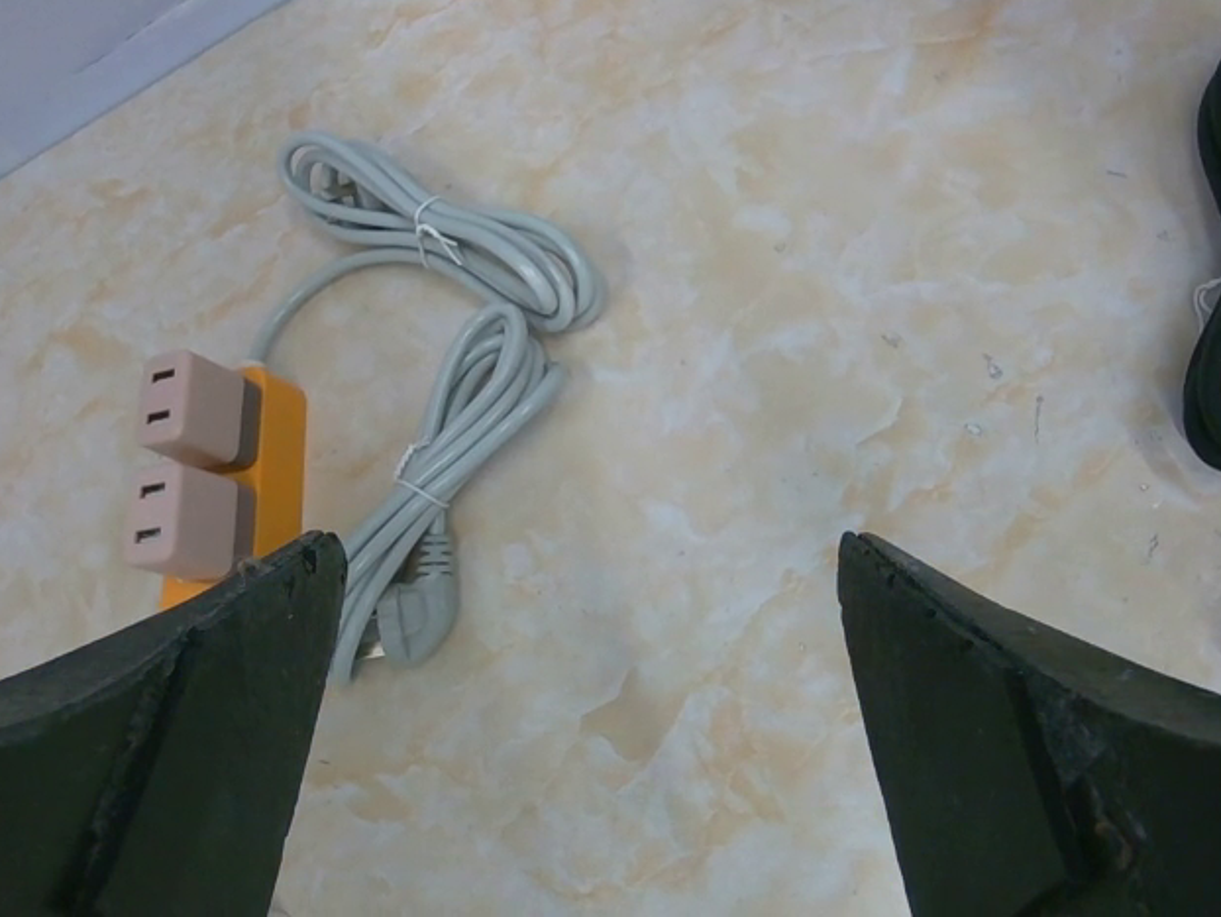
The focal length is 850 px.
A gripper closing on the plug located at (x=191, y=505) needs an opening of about 4.7 centimetres.
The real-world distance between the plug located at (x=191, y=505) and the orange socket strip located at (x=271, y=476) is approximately 5.1 centimetres.
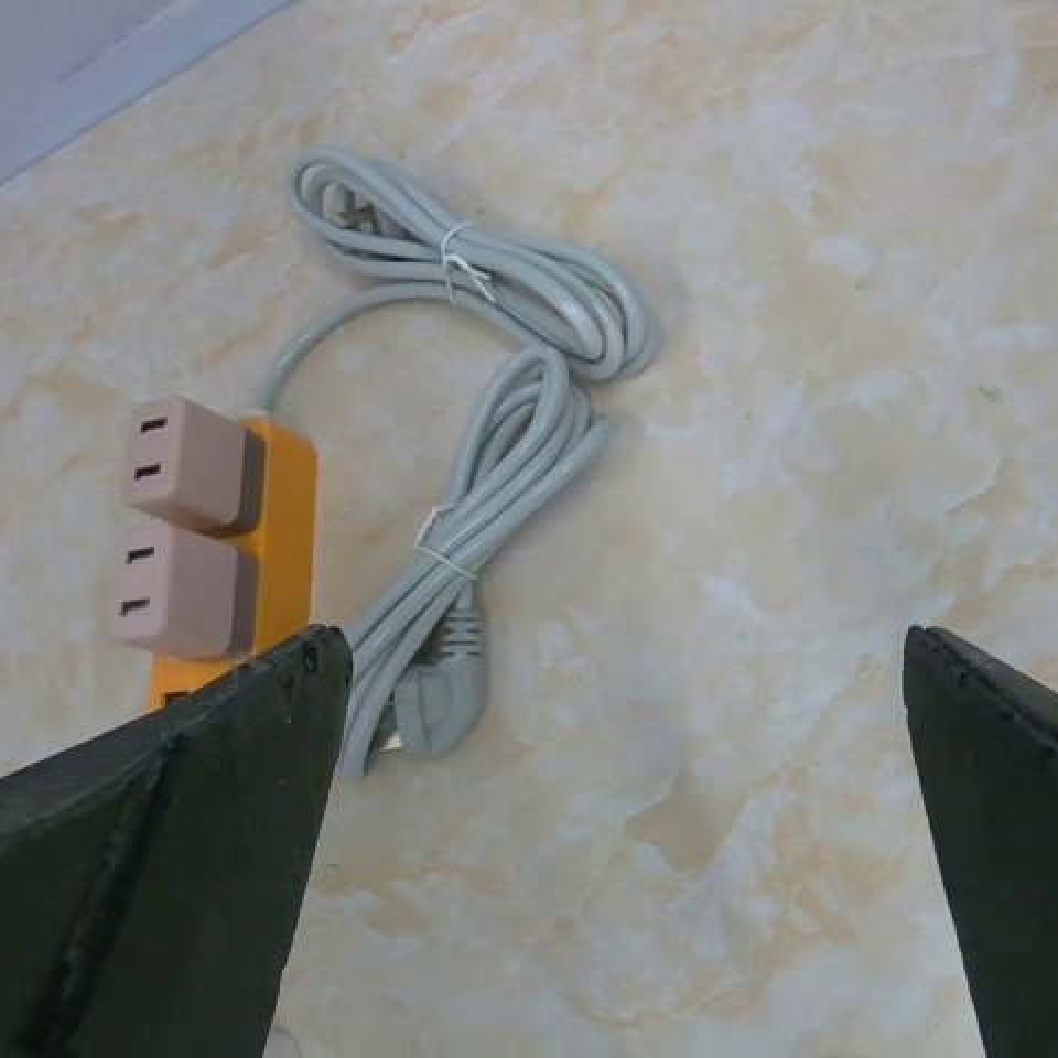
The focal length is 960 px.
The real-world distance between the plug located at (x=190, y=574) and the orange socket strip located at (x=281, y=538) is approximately 5.1 centimetres.
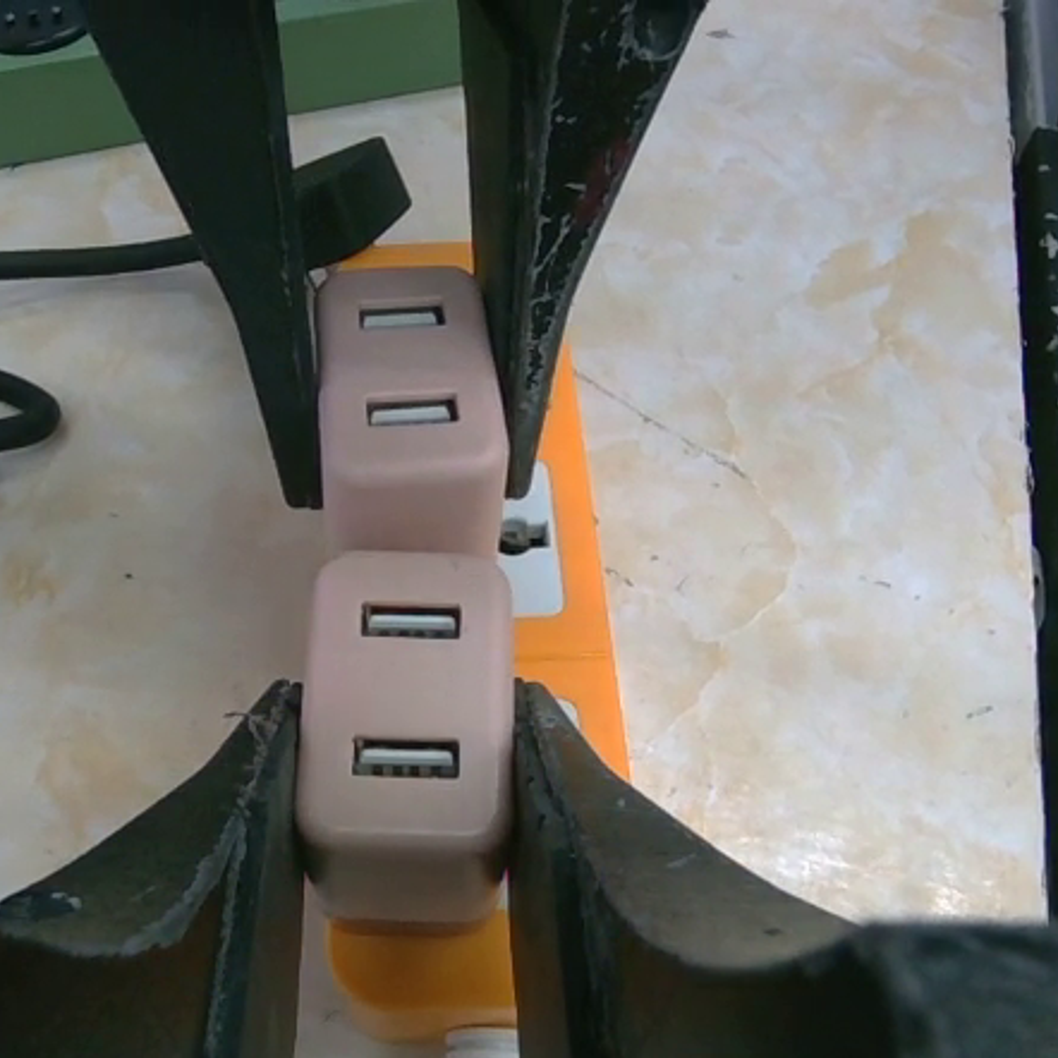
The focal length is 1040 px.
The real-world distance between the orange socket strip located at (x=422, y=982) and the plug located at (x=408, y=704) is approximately 4.7 centimetres.
